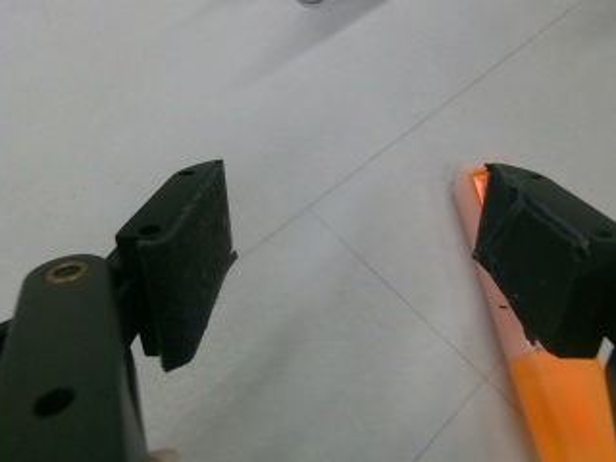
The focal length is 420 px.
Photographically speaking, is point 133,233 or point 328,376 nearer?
point 133,233

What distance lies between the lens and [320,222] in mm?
172

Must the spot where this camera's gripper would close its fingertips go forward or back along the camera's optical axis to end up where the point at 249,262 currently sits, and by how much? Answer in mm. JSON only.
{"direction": "forward", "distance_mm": 56}

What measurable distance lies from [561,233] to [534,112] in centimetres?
15.0

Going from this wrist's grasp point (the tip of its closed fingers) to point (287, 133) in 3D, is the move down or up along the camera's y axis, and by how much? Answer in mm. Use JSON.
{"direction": "up", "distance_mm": 40}

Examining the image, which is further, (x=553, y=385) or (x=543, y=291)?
(x=553, y=385)

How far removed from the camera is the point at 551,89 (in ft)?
0.679

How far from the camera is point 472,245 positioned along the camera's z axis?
6.44 inches

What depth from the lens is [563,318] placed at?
3.06 inches

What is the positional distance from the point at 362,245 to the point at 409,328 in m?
0.037

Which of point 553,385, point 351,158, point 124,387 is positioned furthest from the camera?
point 351,158

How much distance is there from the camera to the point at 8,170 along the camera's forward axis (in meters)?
0.186

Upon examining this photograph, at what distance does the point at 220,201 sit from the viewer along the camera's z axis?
0.106 m

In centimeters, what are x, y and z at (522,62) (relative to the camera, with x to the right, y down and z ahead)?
(11.4, -9.0, 21.6)

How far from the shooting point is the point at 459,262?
16.2 cm

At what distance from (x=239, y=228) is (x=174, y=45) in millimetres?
120

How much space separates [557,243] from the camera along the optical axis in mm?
78

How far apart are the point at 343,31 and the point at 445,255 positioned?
141mm

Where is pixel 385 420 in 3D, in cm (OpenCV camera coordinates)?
(2.6, 6.2, 13.5)

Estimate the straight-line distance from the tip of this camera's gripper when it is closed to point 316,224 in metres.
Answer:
0.064

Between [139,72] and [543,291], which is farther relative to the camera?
[139,72]

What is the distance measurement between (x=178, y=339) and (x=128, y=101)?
0.523 ft

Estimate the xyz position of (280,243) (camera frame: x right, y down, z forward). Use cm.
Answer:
(-1.1, 0.5, 16.7)

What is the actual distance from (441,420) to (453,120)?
0.439 ft

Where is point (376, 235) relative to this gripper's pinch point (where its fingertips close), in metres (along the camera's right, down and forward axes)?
(0.018, 0.007, 0.061)

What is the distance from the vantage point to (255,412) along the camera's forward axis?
0.137m

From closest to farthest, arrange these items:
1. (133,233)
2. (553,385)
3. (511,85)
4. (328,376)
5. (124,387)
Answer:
(124,387)
(133,233)
(553,385)
(328,376)
(511,85)
